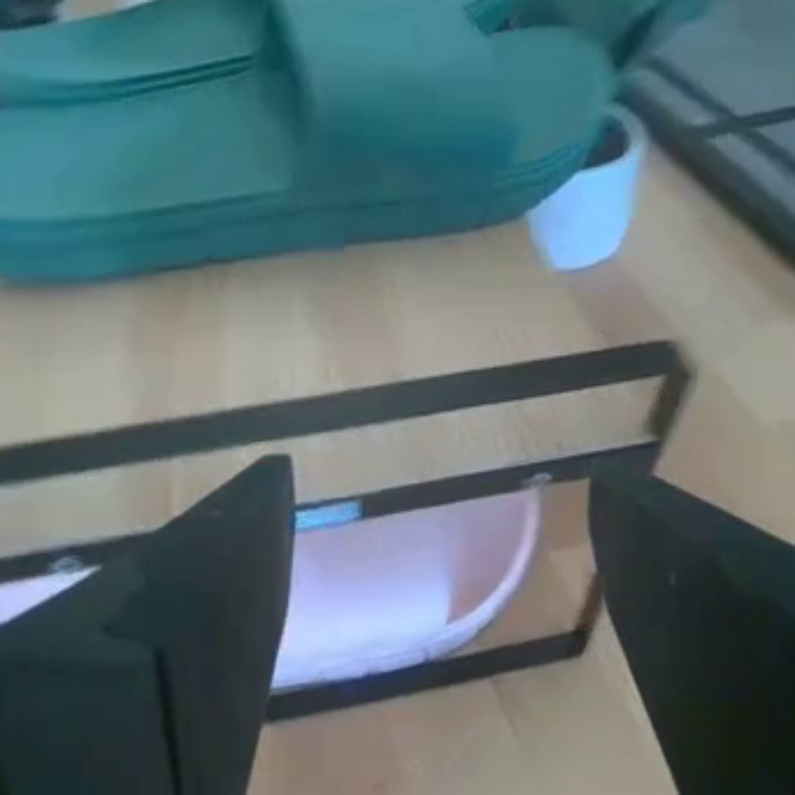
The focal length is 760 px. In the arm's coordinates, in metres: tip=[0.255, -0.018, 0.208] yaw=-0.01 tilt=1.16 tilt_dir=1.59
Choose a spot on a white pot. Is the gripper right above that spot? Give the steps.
White pot: at (579, 217)
Going straight down, the gripper lands: below the image
Gap right in the image ~ 0.100 m
Gap up in the image ~ 0.330 m
Image right, in the arm's axes = (cos(yaw), sin(yaw)) = (cos(-0.01), sin(-0.01)) = (1.000, -0.010)
Image up, in the arm's axes = (-sin(yaw), cos(yaw)) = (0.010, 1.000)
Move = gap right * image right + gap up * image up = 0.100 * (1.000, -0.010) + 0.330 * (0.010, 1.000) = (0.103, 0.329) m
New position = tip + move = (0.255, -0.018) + (0.103, 0.329) = (0.358, 0.311) m
Distance to move = sqrt(0.103**2 + 0.329**2) = 0.345 m
Lined up (within 0.02 m)? 0.345 >= 0.02, so no
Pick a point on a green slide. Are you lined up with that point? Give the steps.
Green slide: at (405, 124)
Going straight down, the gripper lands: below the image
Gap right in the image ~ -0.004 m
Gap up in the image ~ 0.171 m
Image right, in the arm's axes = (cos(yaw), sin(yaw)) = (cos(-0.01), sin(-0.01)) = (1.000, -0.010)
Image up, in the arm's axes = (-sin(yaw), cos(yaw)) = (0.010, 1.000)
Move = gap right * image right + gap up * image up = -0.004 * (1.000, -0.010) + 0.171 * (0.010, 1.000) = (-0.002, 0.171) m
New position = tip + move = (0.255, -0.018) + (-0.002, 0.171) = (0.253, 0.153) m
Distance to move = sqrt((-0.002)**2 + 0.171**2) = 0.171 m
Lined up (within 0.02 m)? 0.171 >= 0.02, so no
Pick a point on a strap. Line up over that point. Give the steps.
Strap: at (377, 59)
Going straight down, the gripper lands: below the image
Gap right in the image ~ -0.013 m
Gap up in the image ~ 0.191 m
Image right, in the arm's axes = (cos(yaw), sin(yaw)) = (cos(-0.01), sin(-0.01)) = (1.000, -0.010)
Image up, in the arm's axes = (-sin(yaw), cos(yaw)) = (0.010, 1.000)
Move = gap right * image right + gap up * image up = -0.013 * (1.000, -0.010) + 0.191 * (0.010, 1.000) = (-0.011, 0.191) m
New position = tip + move = (0.255, -0.018) + (-0.011, 0.191) = (0.244, 0.173) m
Distance to move = sqrt((-0.011)**2 + 0.191**2) = 0.191 m
Lined up before moving (within 0.02 m)? 0.191 >= 0.02, so no
